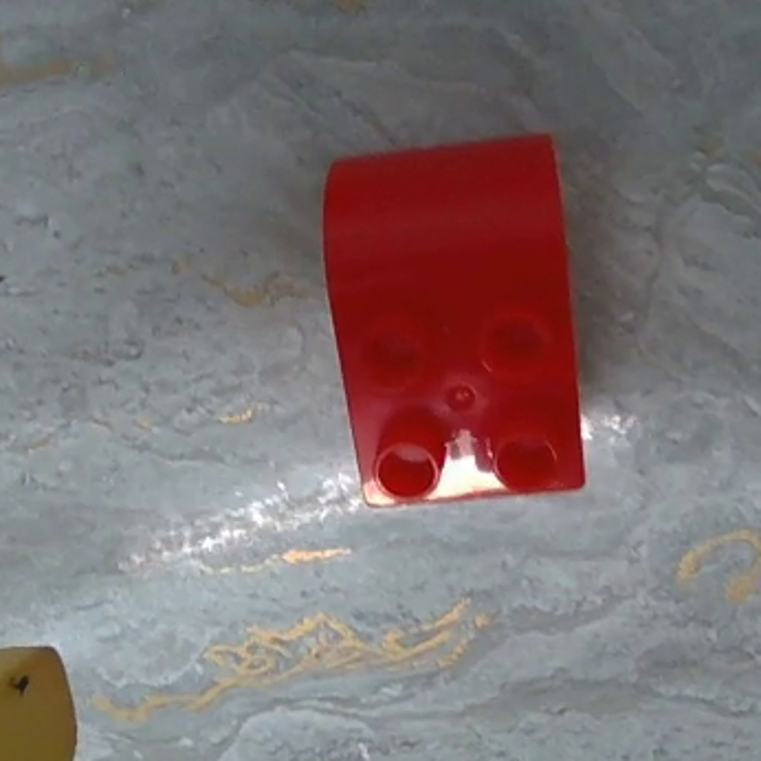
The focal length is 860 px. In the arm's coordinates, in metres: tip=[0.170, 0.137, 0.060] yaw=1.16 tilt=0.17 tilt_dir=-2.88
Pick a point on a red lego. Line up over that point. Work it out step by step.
Red lego: at (445, 238)
Going straight down, the gripper lands at: (480, 482)
Offset right in the picture ≈ -0.004 m
Offset up in the picture ≈ 0.043 m
Picture right, in the arm's axes = (cos(yaw), sin(yaw)) = (cos(1.16), sin(1.16)) = (0.399, 0.917)
Picture up, in the arm's axes = (-sin(yaw), cos(yaw)) = (-0.917, 0.399)
Move = offset right × picture right + offset up × picture up = -0.004 × (0.399, 0.917) + 0.043 × (-0.917, 0.399) = (-0.041, 0.013) m
New position = tip + move = (0.170, 0.137) + (-0.041, 0.013) = (0.129, 0.150) m
Distance to move = √((-0.041)² + 0.013²) = 0.043 m
Already lined up (within 0.02 m)? 0.043 ≥ 0.02, so no
